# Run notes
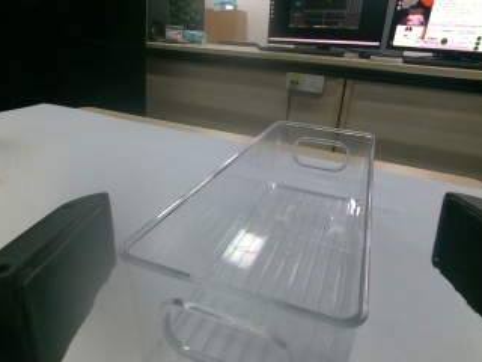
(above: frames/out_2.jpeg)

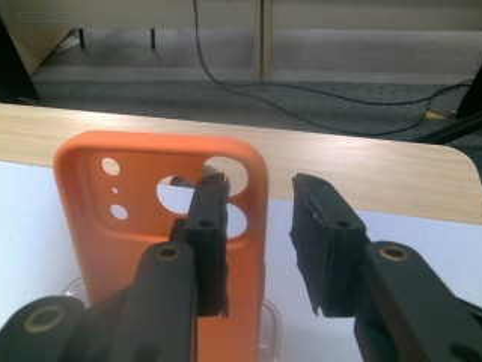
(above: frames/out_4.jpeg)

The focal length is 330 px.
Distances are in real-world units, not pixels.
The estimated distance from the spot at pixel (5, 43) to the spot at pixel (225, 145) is 136 cm.
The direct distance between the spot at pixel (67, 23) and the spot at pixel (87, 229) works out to 156 cm.
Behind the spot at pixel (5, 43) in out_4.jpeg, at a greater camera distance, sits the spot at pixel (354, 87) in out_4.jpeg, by 38 cm.
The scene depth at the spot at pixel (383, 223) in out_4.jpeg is 25 cm.
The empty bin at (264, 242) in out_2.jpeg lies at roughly 27 cm from the camera.
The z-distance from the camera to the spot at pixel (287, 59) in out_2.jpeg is 144 cm.
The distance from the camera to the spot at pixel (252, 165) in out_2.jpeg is 28 cm.
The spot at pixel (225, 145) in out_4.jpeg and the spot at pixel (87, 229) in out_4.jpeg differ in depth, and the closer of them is the spot at pixel (225, 145) in out_4.jpeg.
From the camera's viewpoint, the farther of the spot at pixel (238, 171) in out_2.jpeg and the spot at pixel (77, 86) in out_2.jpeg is the spot at pixel (77, 86) in out_2.jpeg.
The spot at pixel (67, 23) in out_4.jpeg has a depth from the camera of 135 cm.
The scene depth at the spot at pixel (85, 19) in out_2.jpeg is 140 cm.
